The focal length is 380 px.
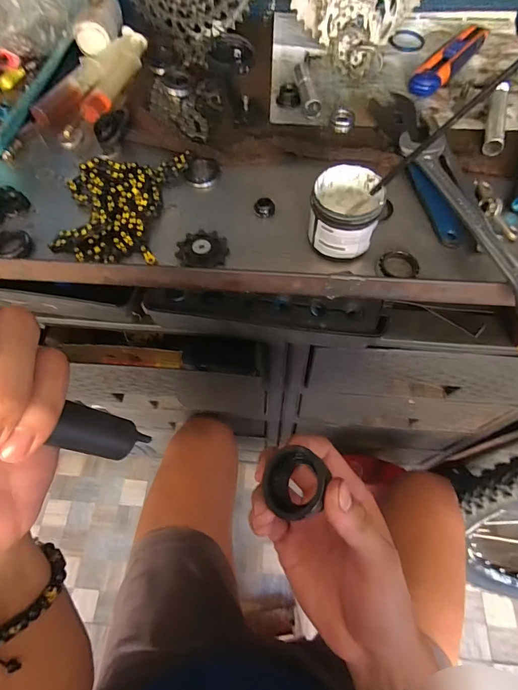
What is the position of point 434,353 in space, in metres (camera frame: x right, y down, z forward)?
(0.197, 0.010, 0.430)

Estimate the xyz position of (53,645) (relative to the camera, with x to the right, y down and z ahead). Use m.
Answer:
(-0.134, 0.196, 0.249)

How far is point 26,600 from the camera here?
0.205 meters

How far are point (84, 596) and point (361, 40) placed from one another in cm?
121.4

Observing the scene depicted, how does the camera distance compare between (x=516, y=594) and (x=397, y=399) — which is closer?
(x=397, y=399)

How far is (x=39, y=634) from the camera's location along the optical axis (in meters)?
0.233

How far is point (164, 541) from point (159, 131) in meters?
0.498

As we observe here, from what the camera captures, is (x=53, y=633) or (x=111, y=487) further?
(x=111, y=487)

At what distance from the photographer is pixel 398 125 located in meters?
0.376

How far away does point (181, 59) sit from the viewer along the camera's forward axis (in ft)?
1.438

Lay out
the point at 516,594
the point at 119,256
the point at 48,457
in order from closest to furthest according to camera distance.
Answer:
1. the point at 48,457
2. the point at 119,256
3. the point at 516,594

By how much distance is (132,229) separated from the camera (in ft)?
1.068

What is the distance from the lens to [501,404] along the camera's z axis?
0.547 metres

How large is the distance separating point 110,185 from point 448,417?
0.579 meters

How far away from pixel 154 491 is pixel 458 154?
58.9 centimetres

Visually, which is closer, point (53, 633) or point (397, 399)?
point (53, 633)

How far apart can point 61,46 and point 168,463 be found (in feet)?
1.840

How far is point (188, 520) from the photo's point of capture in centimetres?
55.6

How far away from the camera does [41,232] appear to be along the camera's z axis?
0.338 meters

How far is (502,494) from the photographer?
595 mm

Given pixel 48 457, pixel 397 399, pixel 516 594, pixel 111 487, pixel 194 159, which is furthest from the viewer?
pixel 111 487

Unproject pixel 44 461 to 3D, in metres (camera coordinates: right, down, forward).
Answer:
(-0.102, 0.055, 0.182)

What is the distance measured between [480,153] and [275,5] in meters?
0.323
